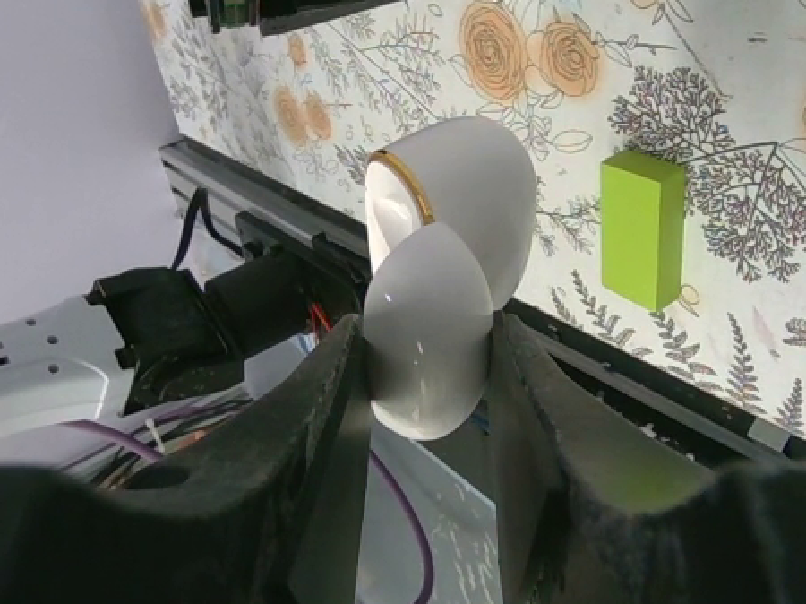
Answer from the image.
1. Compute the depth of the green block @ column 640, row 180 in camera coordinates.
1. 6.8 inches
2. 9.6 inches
2
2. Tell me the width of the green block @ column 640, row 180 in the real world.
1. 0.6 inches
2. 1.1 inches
2
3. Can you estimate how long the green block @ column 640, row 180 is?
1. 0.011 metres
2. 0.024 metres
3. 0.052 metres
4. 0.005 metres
3
